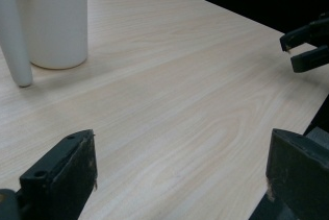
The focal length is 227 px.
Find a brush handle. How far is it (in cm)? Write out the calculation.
Location: (12, 42)
Opposite edges: (0, 45), (23, 37)
Span in pixels = sqrt((23 - 0)^2 + (45 - 37)^2) = 24 px
Actual span ≈ 2.0 cm
Depth = focal length * actual span / span in pixels = 227 * 2.0 / 24 = 18.9 cm
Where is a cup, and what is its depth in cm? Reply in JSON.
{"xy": [56, 31], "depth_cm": 22.3}
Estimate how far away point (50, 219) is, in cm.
6.5
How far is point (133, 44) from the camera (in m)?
0.337
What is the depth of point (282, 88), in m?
0.327
